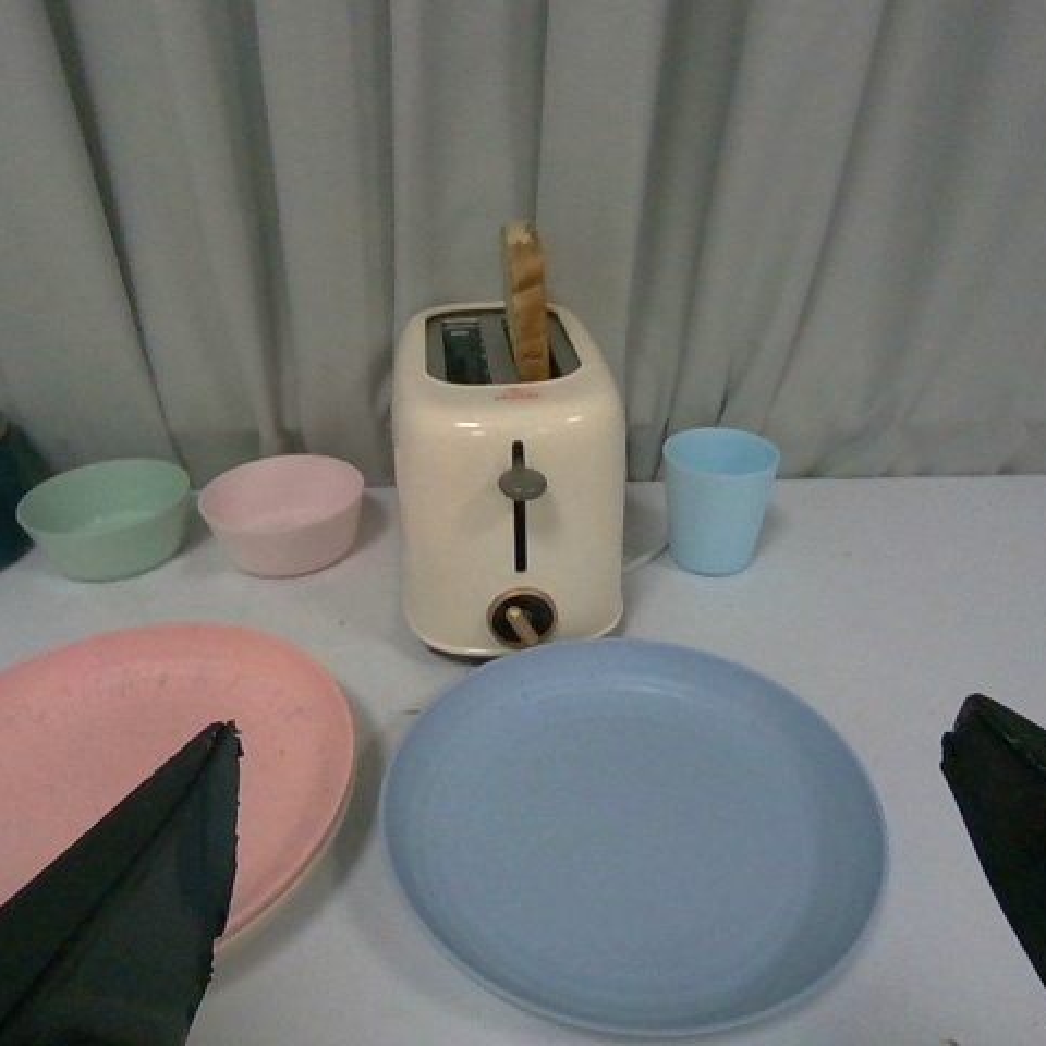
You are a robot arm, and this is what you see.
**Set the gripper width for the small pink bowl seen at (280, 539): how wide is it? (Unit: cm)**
11.1 cm.

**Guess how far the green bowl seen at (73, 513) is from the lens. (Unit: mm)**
660 mm.

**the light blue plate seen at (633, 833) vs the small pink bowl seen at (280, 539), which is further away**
The small pink bowl.

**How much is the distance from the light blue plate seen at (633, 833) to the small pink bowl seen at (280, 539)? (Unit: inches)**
12.4 in.

